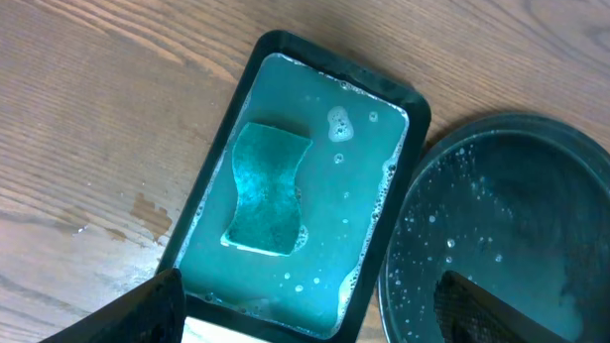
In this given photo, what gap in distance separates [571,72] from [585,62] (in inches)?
1.08

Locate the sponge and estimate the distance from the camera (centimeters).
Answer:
[264,188], 30.4 centimeters

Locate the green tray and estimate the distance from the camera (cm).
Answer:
(418,99), 33.0 cm

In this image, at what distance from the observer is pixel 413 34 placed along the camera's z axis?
376 millimetres

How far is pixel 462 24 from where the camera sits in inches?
15.27

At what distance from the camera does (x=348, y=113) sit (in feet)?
1.128

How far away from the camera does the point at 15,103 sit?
0.988 feet

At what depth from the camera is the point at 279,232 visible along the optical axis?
0.305 meters

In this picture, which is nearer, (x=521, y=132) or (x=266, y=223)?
(x=266, y=223)

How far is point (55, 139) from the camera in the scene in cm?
30.4

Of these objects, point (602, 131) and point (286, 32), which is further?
point (602, 131)

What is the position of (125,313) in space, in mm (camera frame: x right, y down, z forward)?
(-38, 30, 67)

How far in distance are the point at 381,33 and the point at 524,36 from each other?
19.3 cm

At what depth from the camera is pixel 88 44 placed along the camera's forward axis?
317 mm

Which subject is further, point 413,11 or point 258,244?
point 413,11

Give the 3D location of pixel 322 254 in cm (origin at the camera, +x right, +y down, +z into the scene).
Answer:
(1.8, 8.4, 32.7)

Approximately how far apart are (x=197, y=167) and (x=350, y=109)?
0.169 m

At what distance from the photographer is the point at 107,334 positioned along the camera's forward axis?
0.201ft

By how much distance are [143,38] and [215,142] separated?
0.137 m
